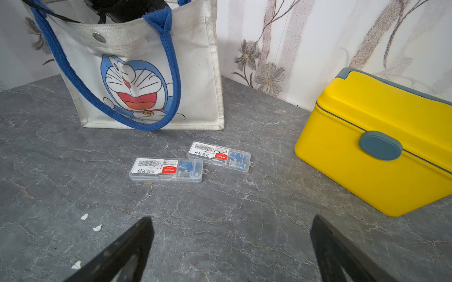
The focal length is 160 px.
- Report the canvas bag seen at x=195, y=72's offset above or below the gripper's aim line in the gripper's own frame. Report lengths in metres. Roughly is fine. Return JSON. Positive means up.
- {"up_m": 0.06}
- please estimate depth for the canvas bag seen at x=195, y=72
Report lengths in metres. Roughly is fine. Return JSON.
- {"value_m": 0.29}
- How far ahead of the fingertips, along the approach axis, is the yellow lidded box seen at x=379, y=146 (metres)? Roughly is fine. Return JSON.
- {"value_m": 0.13}
